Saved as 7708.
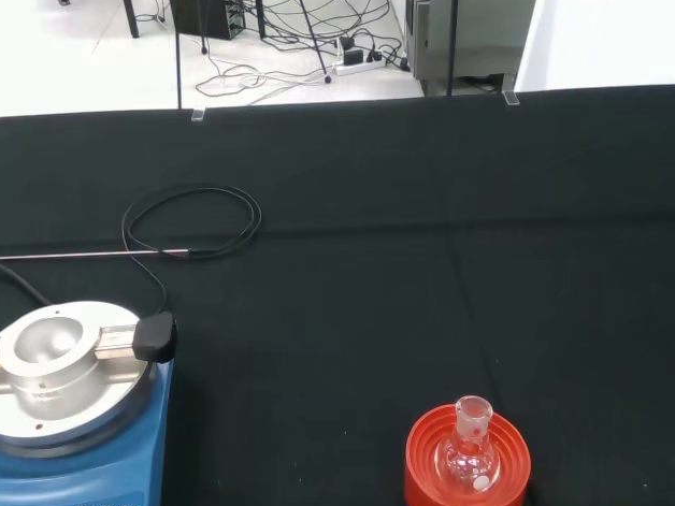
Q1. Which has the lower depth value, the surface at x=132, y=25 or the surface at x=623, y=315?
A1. The surface at x=623, y=315

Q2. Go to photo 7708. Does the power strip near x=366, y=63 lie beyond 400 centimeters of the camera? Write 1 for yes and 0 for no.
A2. 0

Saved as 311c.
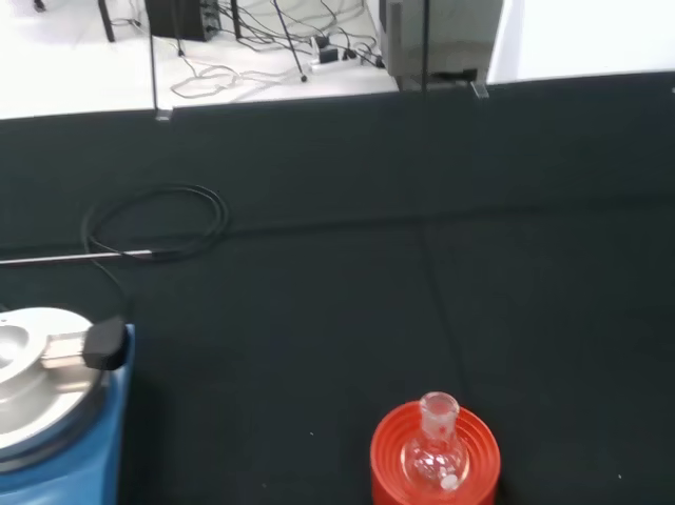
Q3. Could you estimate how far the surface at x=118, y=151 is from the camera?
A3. 91 centimeters

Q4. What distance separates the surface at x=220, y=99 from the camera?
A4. 248 centimeters

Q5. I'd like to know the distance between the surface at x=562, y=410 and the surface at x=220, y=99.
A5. 215 centimeters

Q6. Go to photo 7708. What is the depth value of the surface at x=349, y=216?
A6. 82 centimeters

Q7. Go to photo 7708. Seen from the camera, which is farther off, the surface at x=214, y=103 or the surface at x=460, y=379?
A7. The surface at x=214, y=103

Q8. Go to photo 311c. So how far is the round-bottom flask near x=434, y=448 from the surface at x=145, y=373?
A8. 29 centimeters

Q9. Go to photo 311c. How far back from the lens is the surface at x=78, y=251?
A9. 75 centimeters

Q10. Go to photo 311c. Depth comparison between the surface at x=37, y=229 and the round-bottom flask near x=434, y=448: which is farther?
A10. The surface at x=37, y=229

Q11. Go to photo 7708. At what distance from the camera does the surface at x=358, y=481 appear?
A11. 54 centimeters

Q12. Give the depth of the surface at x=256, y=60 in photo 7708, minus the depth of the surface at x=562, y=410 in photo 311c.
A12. 220 centimeters

